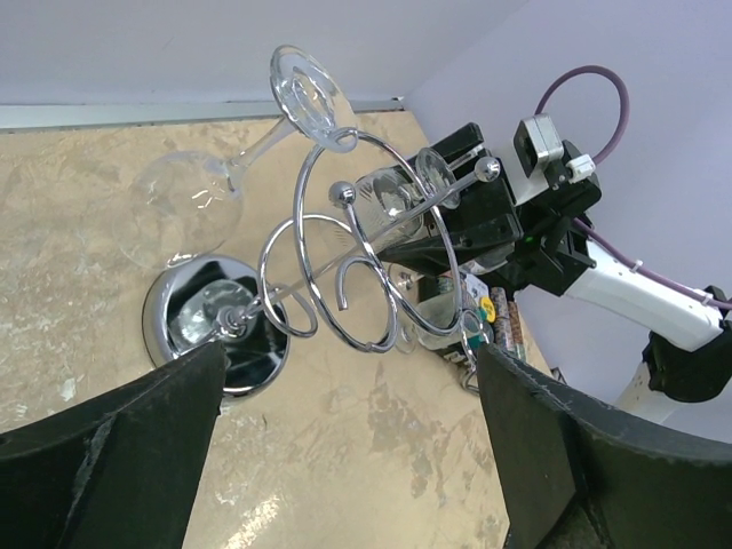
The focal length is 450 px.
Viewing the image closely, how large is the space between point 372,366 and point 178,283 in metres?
0.275

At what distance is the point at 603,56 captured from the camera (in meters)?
0.824

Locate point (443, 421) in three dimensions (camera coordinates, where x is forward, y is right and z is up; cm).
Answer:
(65.3, 10.2, -21.0)

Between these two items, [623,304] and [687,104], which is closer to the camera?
[623,304]

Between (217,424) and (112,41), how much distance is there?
0.351 metres

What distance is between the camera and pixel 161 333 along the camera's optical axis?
1.217 ft

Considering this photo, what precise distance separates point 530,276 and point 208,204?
341 mm

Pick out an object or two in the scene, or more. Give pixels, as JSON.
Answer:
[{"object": "rack", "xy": [355, 275]}]

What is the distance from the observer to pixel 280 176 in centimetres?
58.8

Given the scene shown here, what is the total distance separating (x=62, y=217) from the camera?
1.192 feet

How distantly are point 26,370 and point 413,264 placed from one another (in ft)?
1.024

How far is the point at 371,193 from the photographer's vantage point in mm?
370

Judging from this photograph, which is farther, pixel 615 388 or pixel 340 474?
pixel 615 388

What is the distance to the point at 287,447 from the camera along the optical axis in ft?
1.450

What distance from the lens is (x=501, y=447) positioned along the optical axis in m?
0.120

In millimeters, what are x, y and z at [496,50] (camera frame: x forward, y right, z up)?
(910, 254, 468)

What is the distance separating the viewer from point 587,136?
34.72 inches

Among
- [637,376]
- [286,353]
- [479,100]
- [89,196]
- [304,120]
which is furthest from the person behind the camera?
[479,100]
